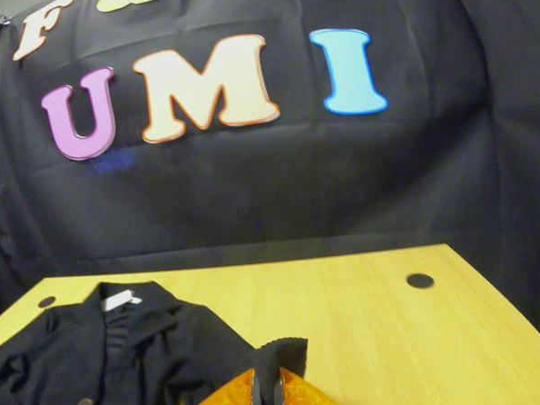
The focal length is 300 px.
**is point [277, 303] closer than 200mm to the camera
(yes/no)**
no

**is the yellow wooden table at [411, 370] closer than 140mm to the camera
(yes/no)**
no

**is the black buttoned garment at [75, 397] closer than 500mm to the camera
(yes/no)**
yes

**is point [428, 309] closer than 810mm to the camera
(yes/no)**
yes

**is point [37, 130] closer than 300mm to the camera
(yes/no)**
no

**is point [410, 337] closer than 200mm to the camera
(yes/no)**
no

